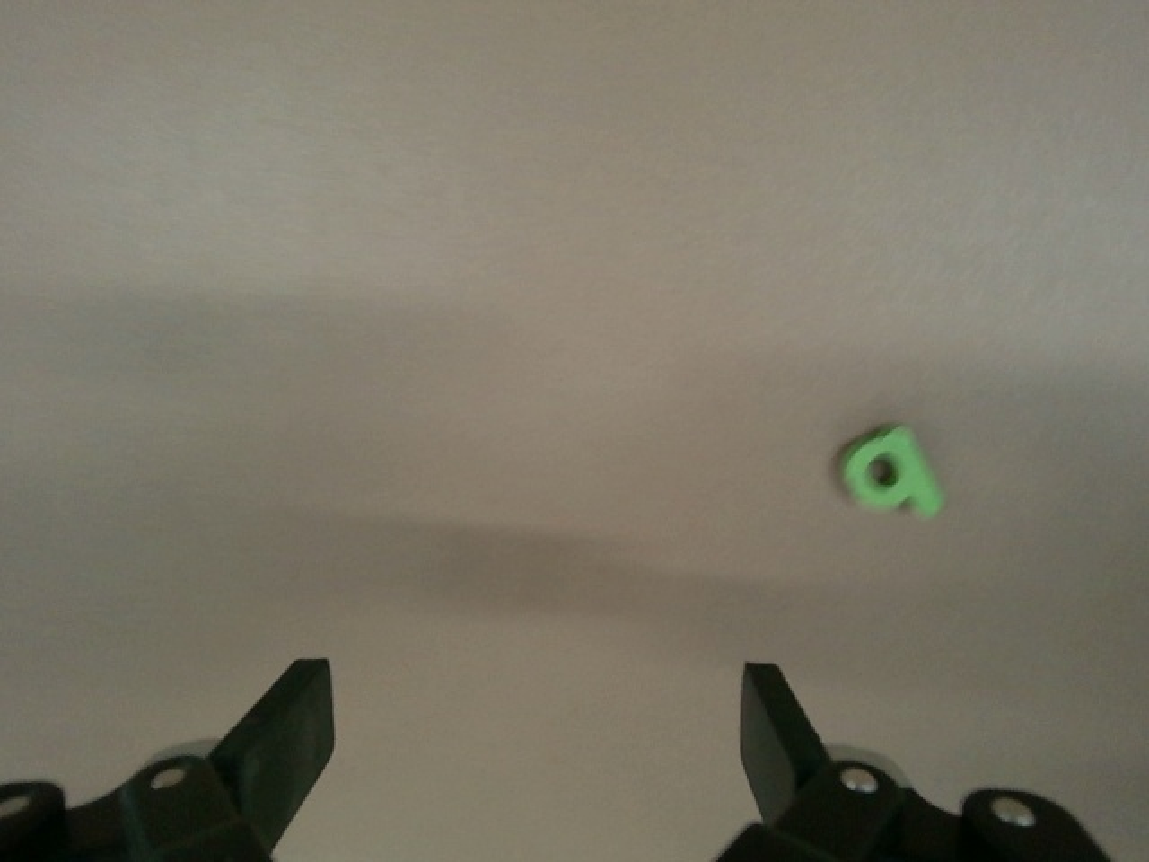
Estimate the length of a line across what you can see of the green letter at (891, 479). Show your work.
Actual span ≈ 2.5 cm
Edge pixels: (855, 498), (925, 463)
Apparent span = √((925 − 855)² + (498 − 463)²) = 78 px
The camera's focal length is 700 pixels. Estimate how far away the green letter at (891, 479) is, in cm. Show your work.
Distance from the camera = focal length × actual span / apparent span = 700 × 2.5 / 78 = 22.4 cm
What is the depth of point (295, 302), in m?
0.239
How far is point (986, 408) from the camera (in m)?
0.225
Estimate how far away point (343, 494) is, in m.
0.251
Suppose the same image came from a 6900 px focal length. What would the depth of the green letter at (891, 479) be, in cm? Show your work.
Distance from the camera = focal length × actual span / apparent span = 6900 × 2.5 / 78 = 221.2 cm
